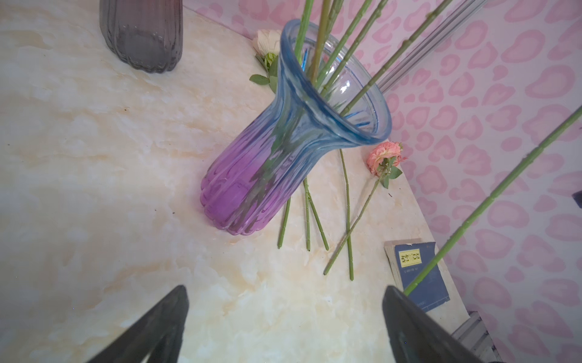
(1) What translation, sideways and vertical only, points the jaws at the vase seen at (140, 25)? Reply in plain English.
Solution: To aim the arm at the vase seen at (140, 25), jog it 18.6 centimetres to the left and 14.0 centimetres up.
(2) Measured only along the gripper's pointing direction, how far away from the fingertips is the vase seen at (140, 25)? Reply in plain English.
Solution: The forward offset of the vase seen at (140, 25) from the gripper's fingertips along the tool axis is 27.1 centimetres.
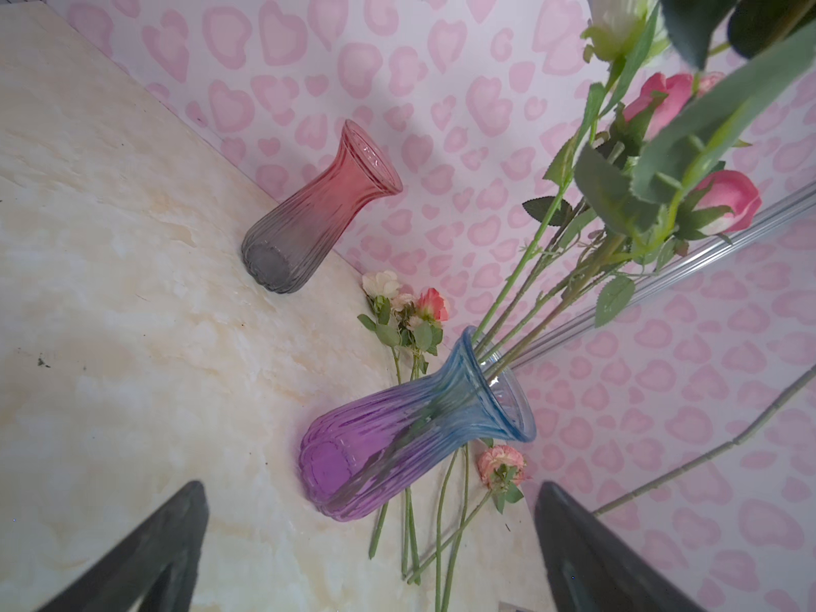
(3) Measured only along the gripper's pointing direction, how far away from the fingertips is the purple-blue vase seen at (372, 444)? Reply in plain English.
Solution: The forward offset of the purple-blue vase from the gripper's fingertips along the tool axis is 17.1 centimetres.
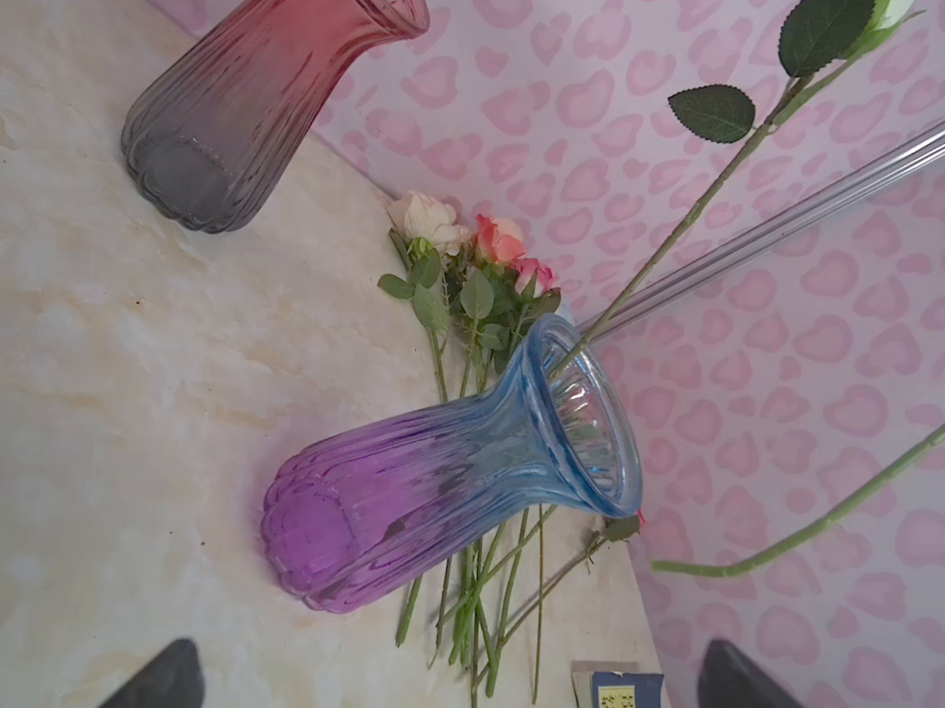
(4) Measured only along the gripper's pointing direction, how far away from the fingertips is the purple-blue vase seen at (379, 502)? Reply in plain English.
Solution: The forward offset of the purple-blue vase from the gripper's fingertips along the tool axis is 17.1 centimetres.
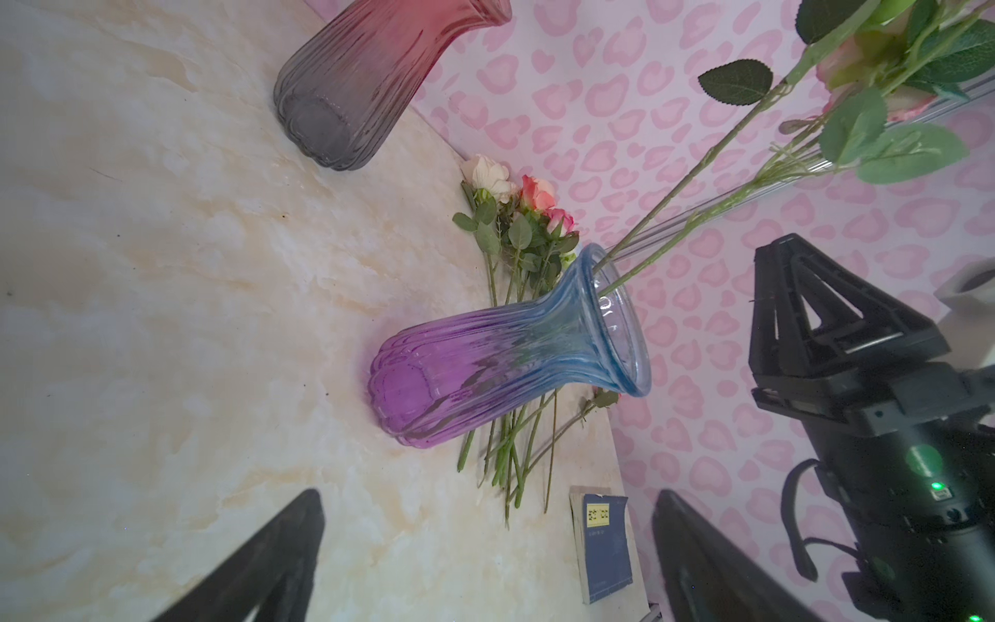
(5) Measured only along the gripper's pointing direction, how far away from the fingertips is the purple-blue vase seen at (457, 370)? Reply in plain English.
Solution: The forward offset of the purple-blue vase seen at (457, 370) from the gripper's fingertips along the tool axis is 15.9 centimetres.
